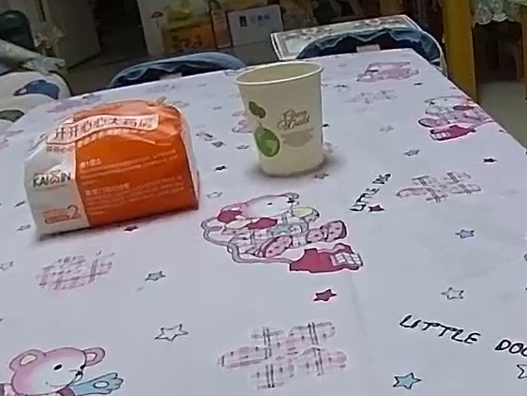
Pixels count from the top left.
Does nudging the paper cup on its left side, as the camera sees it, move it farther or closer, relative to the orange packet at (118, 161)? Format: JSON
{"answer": "farther"}

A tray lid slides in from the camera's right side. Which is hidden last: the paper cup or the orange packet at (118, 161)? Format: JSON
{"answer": "the orange packet"}

